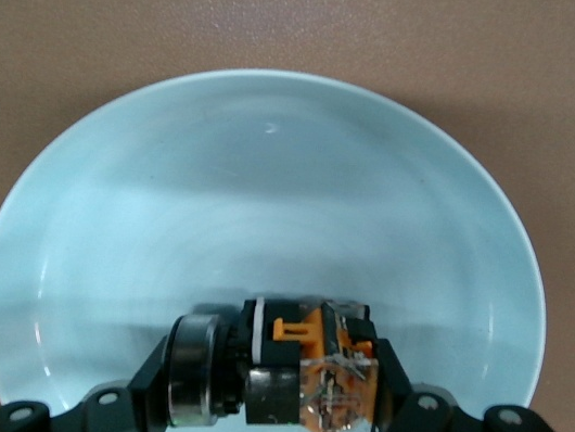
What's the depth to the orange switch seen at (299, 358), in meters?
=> 0.128 meters.
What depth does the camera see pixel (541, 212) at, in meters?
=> 0.138 meters.
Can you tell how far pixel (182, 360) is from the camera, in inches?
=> 5.0 inches.
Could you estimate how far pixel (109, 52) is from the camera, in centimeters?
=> 12.8 centimeters.
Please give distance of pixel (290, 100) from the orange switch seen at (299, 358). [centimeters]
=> 7.7 centimeters.
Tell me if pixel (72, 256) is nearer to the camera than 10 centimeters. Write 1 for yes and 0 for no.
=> 0
